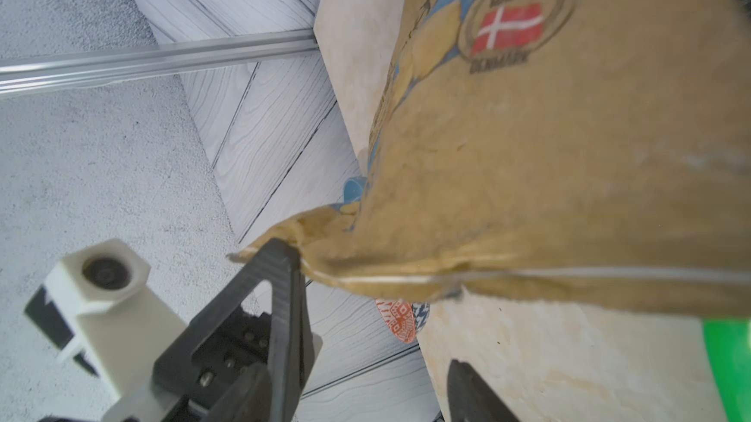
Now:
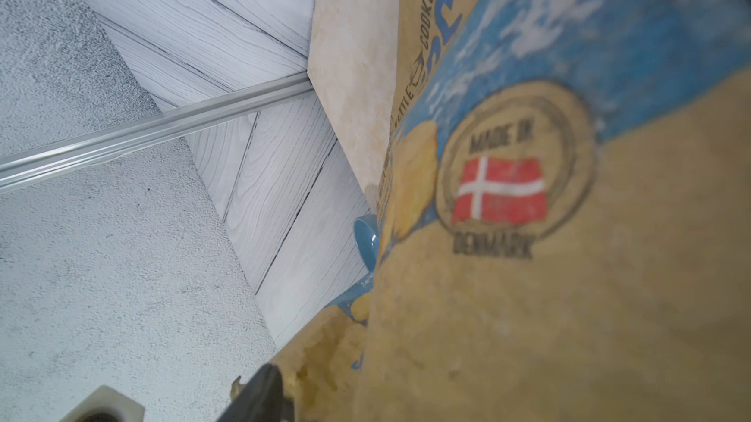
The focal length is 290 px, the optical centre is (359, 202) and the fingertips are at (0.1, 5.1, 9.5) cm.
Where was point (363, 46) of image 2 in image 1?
[377, 2]
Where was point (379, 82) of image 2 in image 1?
[388, 40]
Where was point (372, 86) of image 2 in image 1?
[380, 45]
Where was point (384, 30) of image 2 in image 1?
out of view
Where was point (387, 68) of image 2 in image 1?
[400, 24]
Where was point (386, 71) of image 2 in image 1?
[399, 28]
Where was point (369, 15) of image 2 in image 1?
out of view
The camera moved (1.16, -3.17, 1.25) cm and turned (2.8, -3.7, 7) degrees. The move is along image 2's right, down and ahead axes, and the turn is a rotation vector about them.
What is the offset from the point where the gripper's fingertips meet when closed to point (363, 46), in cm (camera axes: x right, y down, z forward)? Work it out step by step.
Same point in image 1: (377, 2)
Lens distortion: small, but non-square pixels can throw off triangulation
Depth ~ 28.4 cm
Right of the camera ~ 0.4 cm
Down from the camera ~ -14.3 cm
From the fingertips = (right, down, depth) - fingertips = (0.4, -14.3, 28.4) - (0.1, 5.1, 9.5) = (0.3, -19.4, 18.9) cm
If I closed now, would that point be between the fingertips? no
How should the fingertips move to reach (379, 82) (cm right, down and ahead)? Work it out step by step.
Same point in image 1: (388, 40)
Lens distortion: small, but non-square pixels can throw off triangulation
Depth ~ 28.9 cm
Right of the camera ~ 1.9 cm
Down from the camera ~ -11.2 cm
From the fingertips = (right, down, depth) - fingertips = (1.9, -11.2, 28.9) - (0.1, 5.1, 9.5) = (1.8, -16.3, 19.4) cm
If I closed now, would that point be between the fingertips? no
